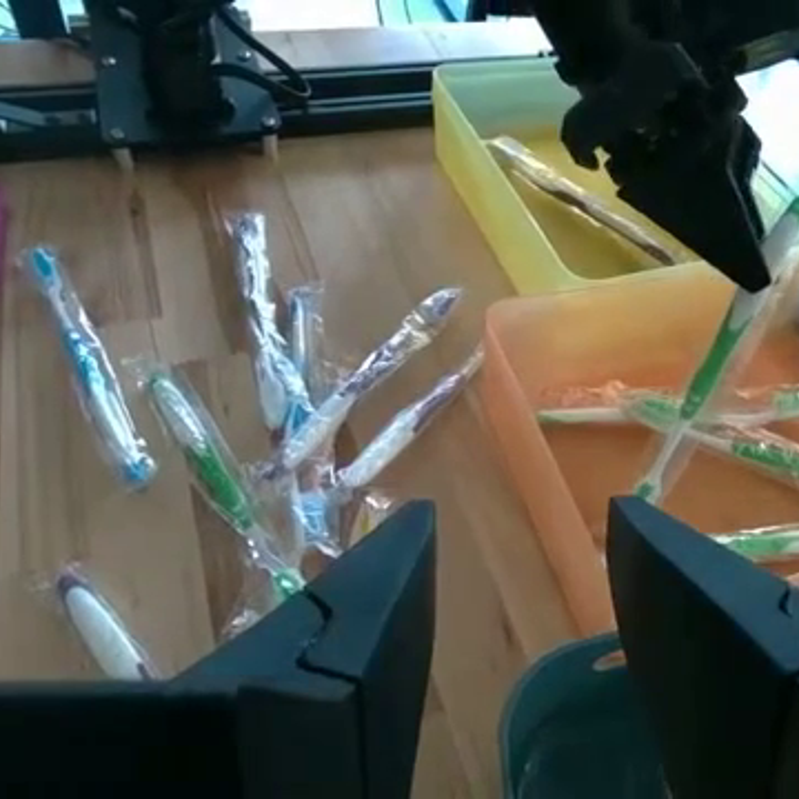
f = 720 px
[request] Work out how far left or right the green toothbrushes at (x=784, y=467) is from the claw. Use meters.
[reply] Maybe 0.169 m right.
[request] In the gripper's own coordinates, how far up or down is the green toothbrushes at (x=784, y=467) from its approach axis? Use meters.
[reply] The gripper's vertical error to the green toothbrushes at (x=784, y=467), expressed in its own frame, is 0.123 m down.
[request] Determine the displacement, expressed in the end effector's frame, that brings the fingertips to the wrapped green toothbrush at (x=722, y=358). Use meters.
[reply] Shift 0.117 m right, 0.052 m down and 0.248 m forward.
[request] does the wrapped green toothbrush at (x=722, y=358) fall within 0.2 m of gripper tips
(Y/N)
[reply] N
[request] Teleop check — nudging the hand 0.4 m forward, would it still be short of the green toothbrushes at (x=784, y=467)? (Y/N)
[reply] N
